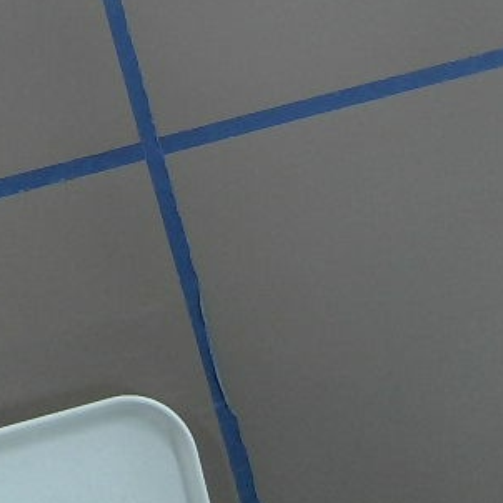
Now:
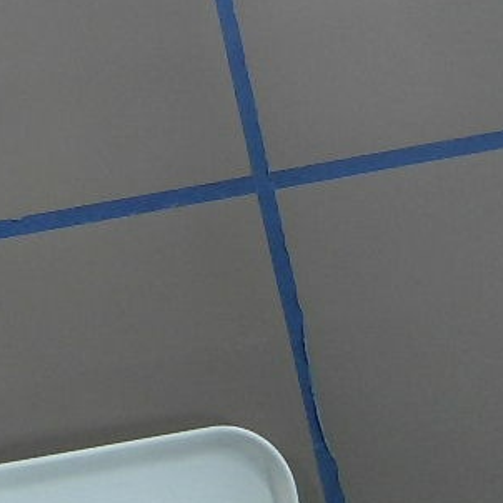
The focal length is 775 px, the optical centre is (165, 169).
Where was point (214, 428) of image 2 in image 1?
[114, 399]
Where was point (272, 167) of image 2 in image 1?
[160, 132]
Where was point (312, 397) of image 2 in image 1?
[210, 358]
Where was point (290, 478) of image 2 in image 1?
[192, 441]
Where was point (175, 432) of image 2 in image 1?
[78, 404]
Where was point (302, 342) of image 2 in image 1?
[198, 305]
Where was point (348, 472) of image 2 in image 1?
[249, 426]
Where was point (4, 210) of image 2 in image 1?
out of view
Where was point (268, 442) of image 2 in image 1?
[169, 407]
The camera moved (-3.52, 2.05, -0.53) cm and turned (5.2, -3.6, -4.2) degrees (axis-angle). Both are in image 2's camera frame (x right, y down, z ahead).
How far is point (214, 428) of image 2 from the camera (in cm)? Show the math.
In image 1: (114, 399)
Lens distortion: small
With the camera's turn undone = (114, 399) rotated by (-5.2, 3.6, 4.2) degrees = (142, 474)
Parallax in x = 142 - 214 = -72 px
Pixels from centre = 142 - 165 = -23 px
Depth = (focal length · move right - pixels from centre · move ahead) / parallax = (775 · (-3.52) - (-23) · (-0.53)) / (-72) = (-2728 - 12.19) / (-72) = -2740.19 / (-72) = 38.1 cm
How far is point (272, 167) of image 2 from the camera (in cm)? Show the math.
In image 1: (160, 132)
Lens distortion: small
With the camera's turn undone = (160, 132) rotated by (-5.2, 3.6, 4.2) degrees = (209, 204)
Parallax in x = 209 - 272 = -63 px
Pixels from centre = 209 - 165 = 44 px
Depth = (focal length · move right - pixels from centre · move ahead) / parallax = (775 · (-3.52) - 44 · (-0.53)) / (-63) = (-2728 - (-23.32)) / (-63) = -2704.68 / (-63) = 42.9 cm
